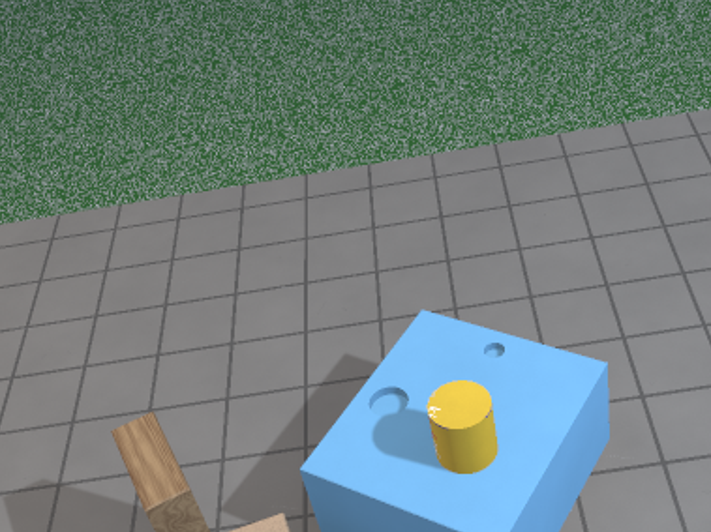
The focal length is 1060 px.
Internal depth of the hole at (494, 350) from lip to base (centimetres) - 0.4 cm
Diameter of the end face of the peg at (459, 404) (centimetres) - 2.7 cm
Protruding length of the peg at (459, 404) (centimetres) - 3.0 cm
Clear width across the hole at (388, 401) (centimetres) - 1.8 cm
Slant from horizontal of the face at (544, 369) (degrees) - 0 degrees
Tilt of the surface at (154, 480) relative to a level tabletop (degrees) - 0 degrees
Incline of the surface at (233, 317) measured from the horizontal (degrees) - 0 degrees
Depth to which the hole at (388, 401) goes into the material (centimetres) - 0.5 cm
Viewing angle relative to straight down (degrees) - 51 degrees
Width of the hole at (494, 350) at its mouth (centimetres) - 1.0 cm
